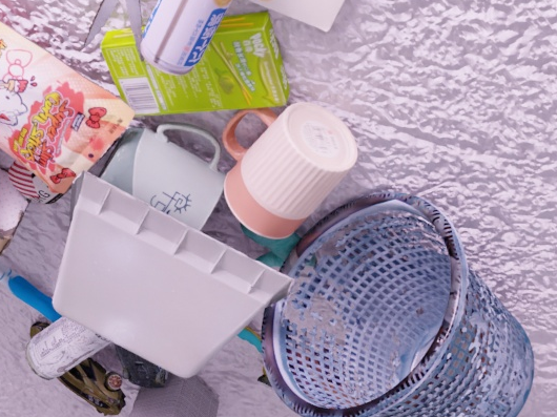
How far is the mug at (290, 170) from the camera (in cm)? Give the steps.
Opposite edges: (290, 105), (290, 234)
Physical span ≈ 11.9 cm
Apparent span = 234 − 105 = 129 px
Focal length ≈ 960 px
Distance = focal length × physical span ÷ apparent span = 960 × 11.9 ÷ 129 = 88.6 cm
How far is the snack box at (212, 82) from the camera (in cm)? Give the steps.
Opposite edges: (110, 74), (281, 54)
Physical span ≈ 15.4 cm
Apparent span = √((281 − 110)² + (74 − 54)²) = 172 px
Distance = focal length × physical span ÷ apparent span = 960 × 15.4 ÷ 172 = 86.0 cm
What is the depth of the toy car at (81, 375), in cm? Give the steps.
Opposite edges: (29, 334), (125, 405)
Physical span ≈ 15.2 cm
Apparent span = √((125 − 29)² + (405 − 334)²) = 119 px
Distance = focal length × physical span ÷ apparent span = 960 × 15.2 ÷ 119 = 122.6 cm
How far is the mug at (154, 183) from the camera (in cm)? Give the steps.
Opposite edges: (120, 141), (220, 197)
Physical span ≈ 11.1 cm
Apparent span = √((220 − 120)² + (197 − 141)²) = 115 px
Distance = focal length × physical span ÷ apparent span = 960 × 11.1 ÷ 115 = 92.7 cm
